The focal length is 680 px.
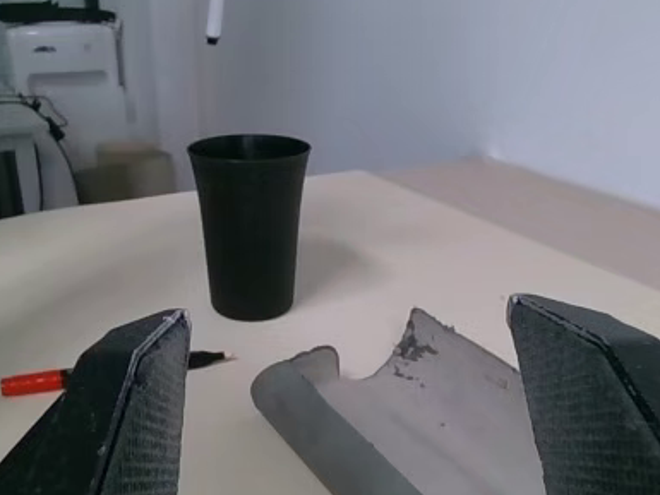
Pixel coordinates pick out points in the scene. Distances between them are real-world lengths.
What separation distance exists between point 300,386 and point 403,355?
91mm

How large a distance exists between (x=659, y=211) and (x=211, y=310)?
1.578 feet

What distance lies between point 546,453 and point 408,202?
2.242 ft

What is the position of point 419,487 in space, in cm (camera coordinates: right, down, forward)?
(4.1, 11.1, 31.0)

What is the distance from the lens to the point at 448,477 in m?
0.318

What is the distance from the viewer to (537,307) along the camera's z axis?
9.6cm

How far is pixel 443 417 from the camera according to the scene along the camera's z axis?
36.1cm

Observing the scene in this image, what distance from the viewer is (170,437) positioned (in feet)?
0.281

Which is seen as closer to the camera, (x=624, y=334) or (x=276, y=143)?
(x=624, y=334)

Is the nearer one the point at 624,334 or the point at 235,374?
the point at 624,334

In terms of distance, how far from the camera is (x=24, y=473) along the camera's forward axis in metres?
0.061

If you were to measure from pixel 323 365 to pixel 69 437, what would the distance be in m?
0.321

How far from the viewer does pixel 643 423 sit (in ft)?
0.225

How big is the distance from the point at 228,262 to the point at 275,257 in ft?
0.101

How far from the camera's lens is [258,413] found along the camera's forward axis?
14.34 inches

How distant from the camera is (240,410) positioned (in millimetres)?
367

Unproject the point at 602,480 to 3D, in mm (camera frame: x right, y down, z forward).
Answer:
(30, 26, 75)

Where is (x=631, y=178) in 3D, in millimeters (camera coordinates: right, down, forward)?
(310, -70, 725)

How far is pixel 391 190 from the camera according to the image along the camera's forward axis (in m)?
0.802
